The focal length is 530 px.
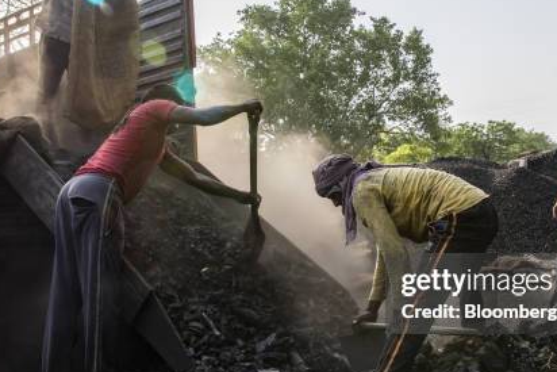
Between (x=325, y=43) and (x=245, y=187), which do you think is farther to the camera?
(x=325, y=43)

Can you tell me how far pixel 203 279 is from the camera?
12.8 ft

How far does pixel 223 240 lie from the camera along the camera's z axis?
4.33 metres

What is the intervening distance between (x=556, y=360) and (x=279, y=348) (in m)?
1.54

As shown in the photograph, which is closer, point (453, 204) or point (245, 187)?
point (453, 204)

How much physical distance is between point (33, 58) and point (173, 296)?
4.44m

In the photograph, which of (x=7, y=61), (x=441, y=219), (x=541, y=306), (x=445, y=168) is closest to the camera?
(x=441, y=219)

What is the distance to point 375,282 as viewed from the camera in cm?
315

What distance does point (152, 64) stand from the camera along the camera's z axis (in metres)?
5.67

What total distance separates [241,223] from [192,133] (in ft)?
4.57

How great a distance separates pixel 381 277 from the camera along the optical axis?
3.13 metres

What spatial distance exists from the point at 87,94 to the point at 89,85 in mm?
72

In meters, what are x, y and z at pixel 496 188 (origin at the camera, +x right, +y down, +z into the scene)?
(3.23, 0.04, 7.72)

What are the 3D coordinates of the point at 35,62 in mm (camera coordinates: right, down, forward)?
(-2889, -1467, 6619)

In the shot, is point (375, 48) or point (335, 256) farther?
point (375, 48)

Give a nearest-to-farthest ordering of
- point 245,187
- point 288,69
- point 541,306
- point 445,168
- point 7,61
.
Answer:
point 541,306 < point 7,61 < point 445,168 < point 245,187 < point 288,69

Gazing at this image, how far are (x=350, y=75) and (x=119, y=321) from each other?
19400 mm

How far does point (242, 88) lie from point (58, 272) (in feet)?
63.9

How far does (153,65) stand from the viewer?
5.66 m

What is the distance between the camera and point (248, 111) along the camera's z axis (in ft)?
11.0

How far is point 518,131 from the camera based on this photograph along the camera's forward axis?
5190 cm

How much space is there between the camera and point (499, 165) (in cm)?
919

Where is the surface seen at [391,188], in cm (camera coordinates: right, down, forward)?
(60, 1, 280)
